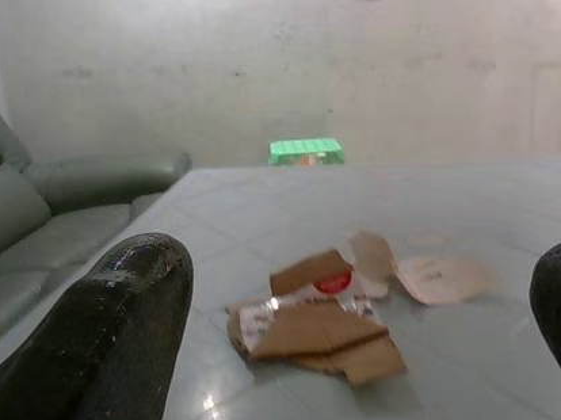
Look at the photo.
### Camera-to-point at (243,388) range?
It's roughly 38.2 cm from the lens.

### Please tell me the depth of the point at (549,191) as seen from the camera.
Close to 79.2 cm.

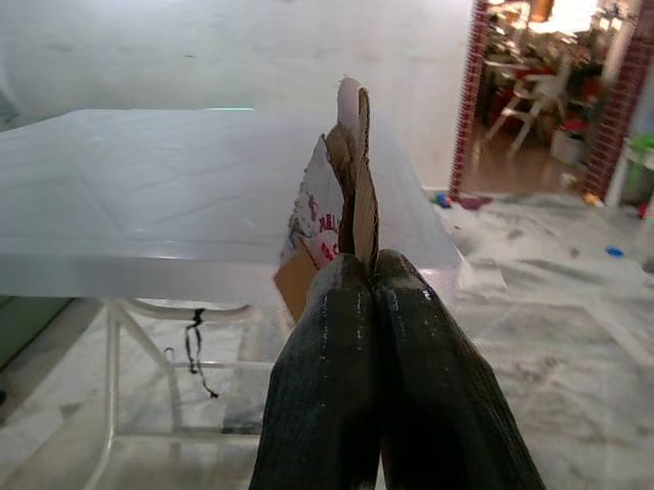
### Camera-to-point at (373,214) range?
It's roughly 10.0 cm from the lens.

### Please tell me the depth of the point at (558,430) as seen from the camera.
Close to 97.9 cm.

